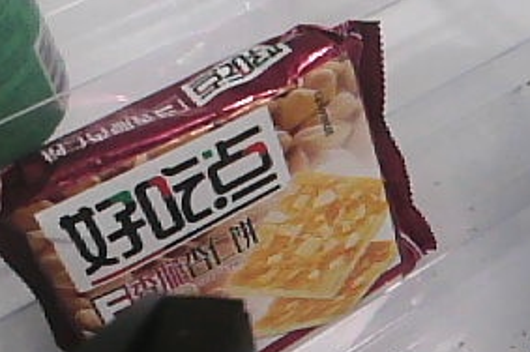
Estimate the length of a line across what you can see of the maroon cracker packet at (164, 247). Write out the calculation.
True size ≈ 13.8 cm
Edge pixels: (41, 306), (393, 139)
Size in the image = √((393 − 41)² + (306 − 139)²) = 390 px
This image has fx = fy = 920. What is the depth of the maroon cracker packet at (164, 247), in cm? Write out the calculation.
Distance from the camera = focal length × true size ÷ size in the image = 920 × 13.8 ÷ 390 = 32.6 cm
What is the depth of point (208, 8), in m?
0.520
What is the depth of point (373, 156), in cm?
34.9
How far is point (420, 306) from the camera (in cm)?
40.2
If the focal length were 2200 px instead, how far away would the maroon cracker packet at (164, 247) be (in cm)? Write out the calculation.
Distance from the camera = focal length × true size ÷ size in the image = 2200 × 13.8 ÷ 390 = 77.8 cm
